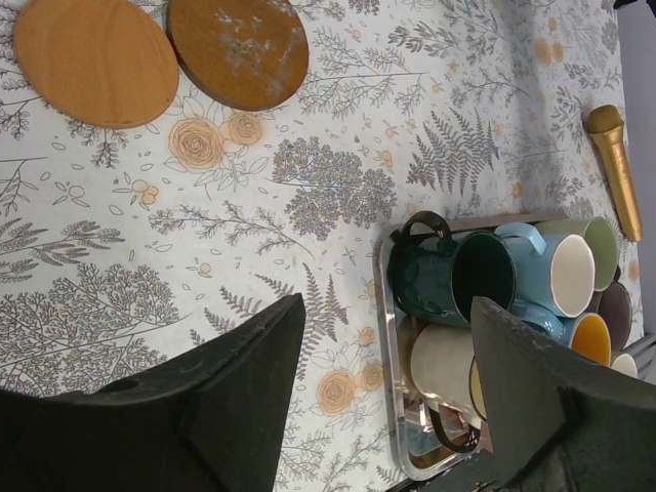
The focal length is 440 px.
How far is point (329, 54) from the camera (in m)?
0.399
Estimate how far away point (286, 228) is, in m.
0.370
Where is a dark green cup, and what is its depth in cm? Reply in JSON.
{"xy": [451, 267], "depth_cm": 37.1}
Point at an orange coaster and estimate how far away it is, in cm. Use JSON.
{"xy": [94, 55], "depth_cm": 28.1}
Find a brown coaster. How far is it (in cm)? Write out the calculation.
Location: (240, 41)
Endpoints: (179, 55), (308, 55)
Size in pixels = 308 − 179 = 129 px
True size ≈ 10.2 cm
Distance = focal length × true size / size in pixels = 440 × 10.2 / 129 = 34.8 cm
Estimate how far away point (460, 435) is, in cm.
44.1
